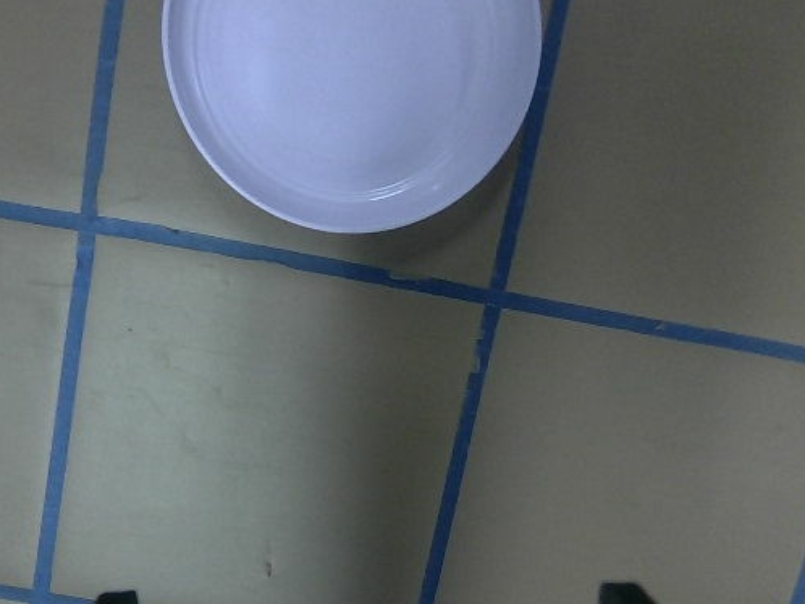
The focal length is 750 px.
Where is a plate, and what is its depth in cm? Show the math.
Position in the image: (354, 81)
Opposite edges: (170, 88), (532, 88)
Apparent size = 532 - 170 = 362 px
Physical size ≈ 19.4 cm
Distance = focal length × physical size / apparent size = 750 × 19.4 / 362 = 40.2 cm
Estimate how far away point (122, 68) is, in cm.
42.0
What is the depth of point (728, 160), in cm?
43.7
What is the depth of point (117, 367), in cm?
45.1
